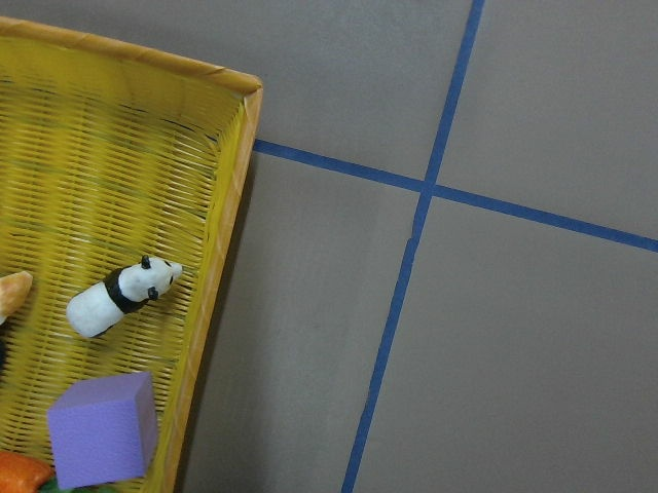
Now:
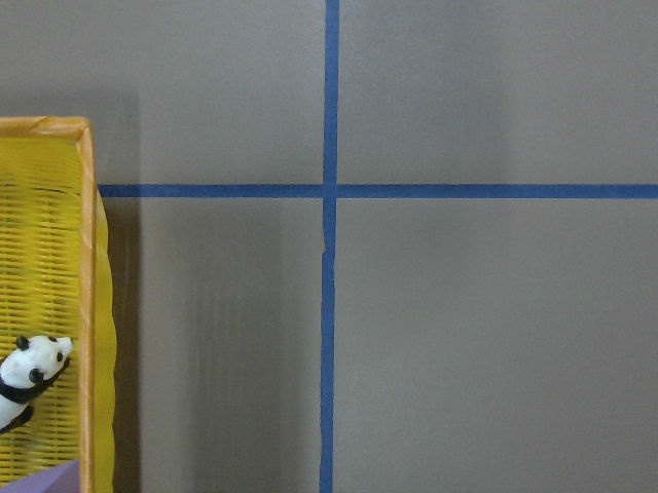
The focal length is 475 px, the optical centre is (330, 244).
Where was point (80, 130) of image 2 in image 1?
[254, 88]
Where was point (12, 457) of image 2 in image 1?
[85, 358]
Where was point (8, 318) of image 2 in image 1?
[109, 232]
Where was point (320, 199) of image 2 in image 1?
[417, 193]
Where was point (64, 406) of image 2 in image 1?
[147, 322]
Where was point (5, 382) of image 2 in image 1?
[122, 293]
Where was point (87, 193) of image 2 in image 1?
[246, 143]
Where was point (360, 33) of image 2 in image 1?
[487, 58]
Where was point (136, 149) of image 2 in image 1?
[264, 107]
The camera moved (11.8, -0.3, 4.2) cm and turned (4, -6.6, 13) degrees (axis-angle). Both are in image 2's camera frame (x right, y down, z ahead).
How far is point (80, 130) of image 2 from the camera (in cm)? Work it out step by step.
In image 1: (254, 88)
Lens distortion: small
Without the rotation = (254, 88) rotated by (-4, 6.6, -13) degrees = (282, 140)
Disparity in x = 282 − 80 = 202 px
Pixels from centre = 282 − 330 = -48 px
Depth = (focal length × move right − pixels from centre × move ahead) / disparity = (475 × 11.8 − (-48) × 4.2) / 202 = (5605 − (-201.6)) / 202 = 5806.6 / 202 = 28.7 cm
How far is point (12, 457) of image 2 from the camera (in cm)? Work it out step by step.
In image 1: (85, 358)
Lens distortion: small
Without the rotation = (85, 358) rotated by (-4, 6.6, -13) degrees = (180, 432)
Disparity in x = 180 − 12 = 168 px
Pixels from centre = 180 − 330 = -150 px
Depth = (focal length × move right − pixels from centre × move ahead) / disparity = (475 × 11.8 − (-150) × 4.2) / 168 = (5605 − (-630)) / 168 = 6235 / 168 = 37.1 cm
